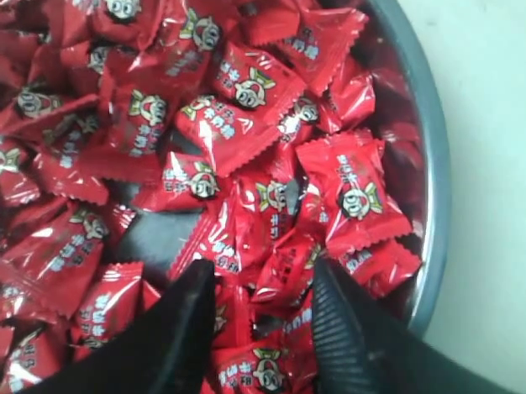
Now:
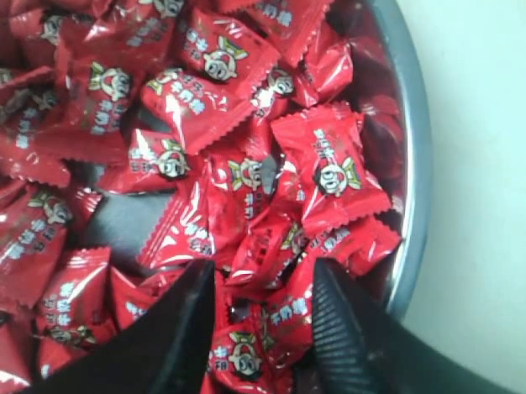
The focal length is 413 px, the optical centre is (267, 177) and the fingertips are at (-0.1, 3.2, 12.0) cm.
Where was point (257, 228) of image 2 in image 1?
[282, 248]
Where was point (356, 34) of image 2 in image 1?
[378, 67]
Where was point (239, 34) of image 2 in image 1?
[268, 65]
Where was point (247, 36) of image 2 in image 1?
[276, 67]
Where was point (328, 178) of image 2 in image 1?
[351, 202]
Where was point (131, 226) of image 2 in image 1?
[163, 242]
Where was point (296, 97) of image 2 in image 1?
[320, 124]
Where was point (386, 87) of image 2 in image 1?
[407, 115]
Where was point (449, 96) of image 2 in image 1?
[466, 122]
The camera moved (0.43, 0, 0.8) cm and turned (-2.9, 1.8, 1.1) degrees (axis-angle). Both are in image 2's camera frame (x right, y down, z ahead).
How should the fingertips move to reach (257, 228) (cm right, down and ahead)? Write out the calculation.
In image 1: (282, 248)
Lens distortion: small
Corrected for the turn = (282, 248) rotated by (2.9, -1.8, -1.1) degrees = (270, 226)
Disparity in x = 270 - 257 = 13 px
Pixels from centre = 270 - 267 = 3 px
Depth = (focal length × move right - pixels from centre × move ahead) / disparity = (413 × 0.43 - 3 × 0.8) / 13 = (177.59 - 2.4) / 13 = 175.19 / 13 = 13.5 cm
Right of the camera = (x - centre x) × depth / focal length = (257 - 267) × 13.5 / 413 = -0.3 cm
Down from the camera = (y - centre y) × depth / focal length = (228 - 177) × 13.5 / 413 = 1.7 cm
Offset = (right, down, depth) - fingertips = (-0.3, 1.7, 13.5) - (-0.1, 3.2, 12.0) = (-0.2, -1.5, 1.5) cm
Is that point where the fingertips would close? no
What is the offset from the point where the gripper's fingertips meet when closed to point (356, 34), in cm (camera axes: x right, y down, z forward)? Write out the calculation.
In image 1: (378, 67)
Lens distortion: small
Corrected for the turn = (378, 67) rotated by (2.9, -1.8, -1.1) degrees = (363, 43)
Disparity in y = 43 - 34 = 9 px, too small to triangulate
Depth by eye ≈ 13.8 cm
Right of the camera = (x - centre x) × depth / focal length = (356 - 267) × 13.8 / 413 = 3.0 cm
Down from the camera = (y - centre y) × depth / focal length = (34 - 177) × 13.8 / 413 = -4.8 cm
Offset = (right, down, depth) - fingertips = (3.0, -4.8, 13.8) - (-0.1, 3.2, 12.0) = (3.1, -8.0, 1.8) cm
Is that point where the fingertips would close? no
